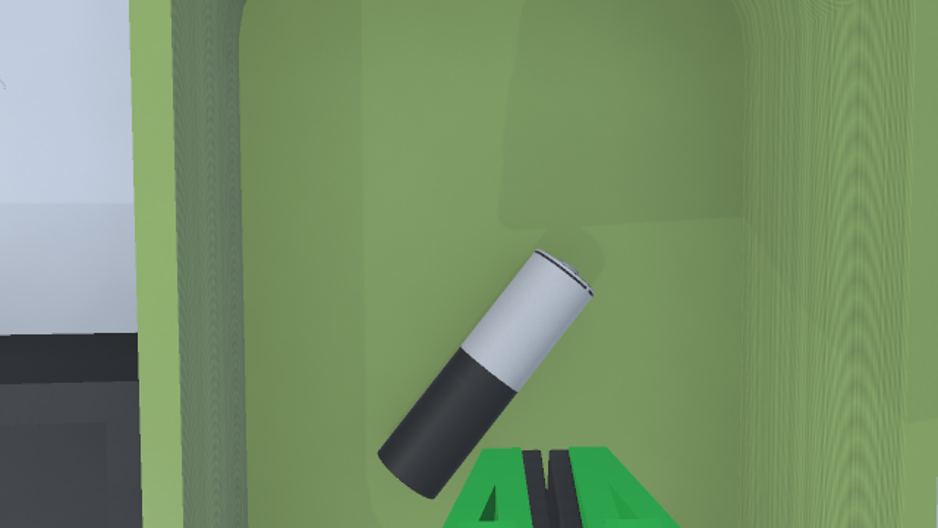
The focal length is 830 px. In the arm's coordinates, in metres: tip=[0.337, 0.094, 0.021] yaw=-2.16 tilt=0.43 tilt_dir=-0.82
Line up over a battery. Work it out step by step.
Battery: pixel (485, 374)
Spot straight below the gripper: (452, 344)
Error right in the picture ≈ 0.006 m
Error up in the picture ≈ -0.006 m
Picture right, in the arm's axes = (cos(yaw), sin(yaw)) = (cos(-2.16), sin(-2.16)) = (-0.556, -0.831)
Picture up, in the arm's axes = (-sin(yaw), cos(yaw)) = (0.831, -0.556)
Move = error right × picture right + error up × picture up = 0.006 × (-0.556, -0.831) + (-0.006) × (0.831, -0.556) = (-0.008, -0.002) m
New position = tip + move = (0.337, 0.094) + (-0.008, -0.002) = (0.329, 0.092) m
Length of the move = √((-0.008)² + (-0.002)²) = 0.008 m
Lined up before the move (within 0.02 m)? 0.008 < 0.02, so yes
